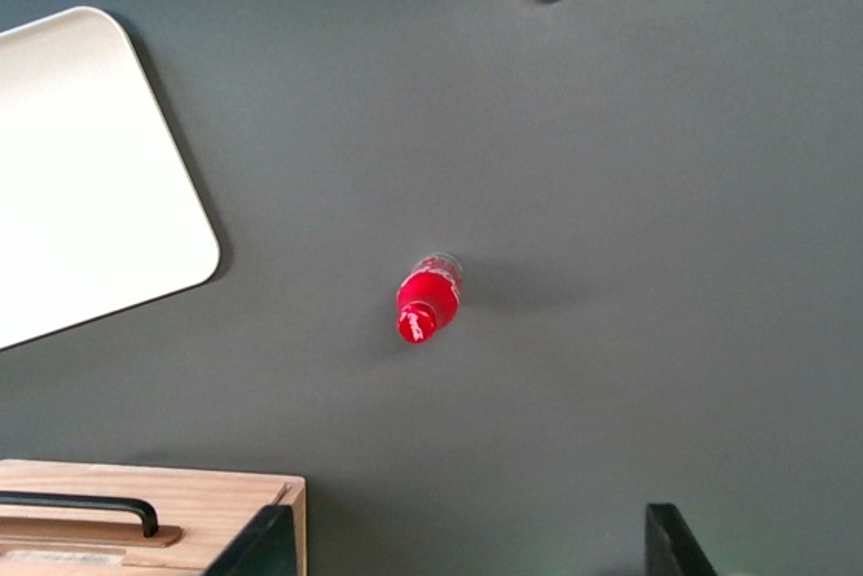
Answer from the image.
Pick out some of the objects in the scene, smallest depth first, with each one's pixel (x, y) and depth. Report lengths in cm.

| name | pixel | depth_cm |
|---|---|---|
| red bottle | [428, 298] | 45.4 |
| white tray | [101, 212] | 57.9 |

